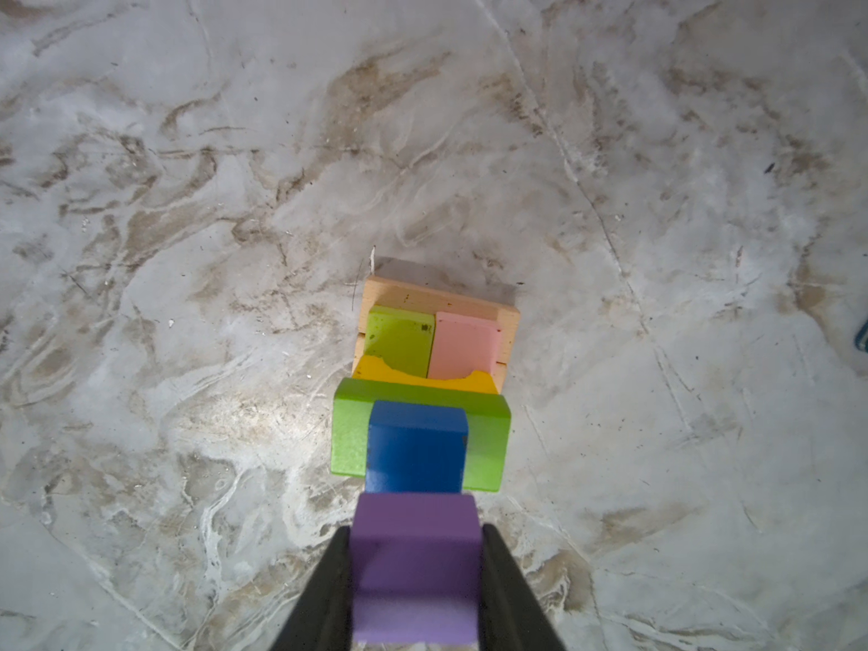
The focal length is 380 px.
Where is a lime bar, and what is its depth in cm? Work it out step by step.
Location: (399, 341)
Edge pixels: (366, 336), (431, 346)
Apparent size = sqrt((431 - 366)^2 + (346 - 336)^2) = 66 px
Real size ≈ 2.9 cm
Depth = focal length * real size / apparent size = 380 * 2.9 / 66 = 16.7 cm
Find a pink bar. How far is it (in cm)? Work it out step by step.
Location: (465, 344)
Edge pixels: (433, 344), (498, 353)
Apparent size = sqrt((498 - 433)^2 + (353 - 344)^2) = 66 px
Real size ≈ 2.9 cm
Depth = focal length * real size / apparent size = 380 * 2.9 / 66 = 16.7 cm
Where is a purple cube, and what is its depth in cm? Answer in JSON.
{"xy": [413, 584], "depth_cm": 8.4}
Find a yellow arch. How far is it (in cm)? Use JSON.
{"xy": [381, 371], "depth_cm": 15.1}
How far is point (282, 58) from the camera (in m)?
0.166
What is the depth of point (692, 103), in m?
0.166
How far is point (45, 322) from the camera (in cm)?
19.9
